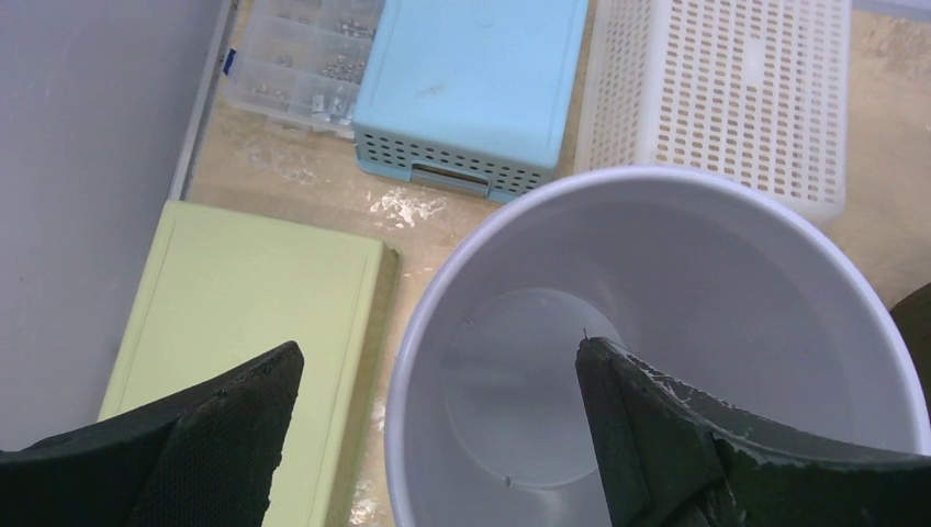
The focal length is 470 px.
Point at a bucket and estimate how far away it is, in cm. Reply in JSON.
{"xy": [648, 257], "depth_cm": 32.3}
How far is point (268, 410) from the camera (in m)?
0.12
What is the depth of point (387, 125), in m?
0.42
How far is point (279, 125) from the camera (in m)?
0.50
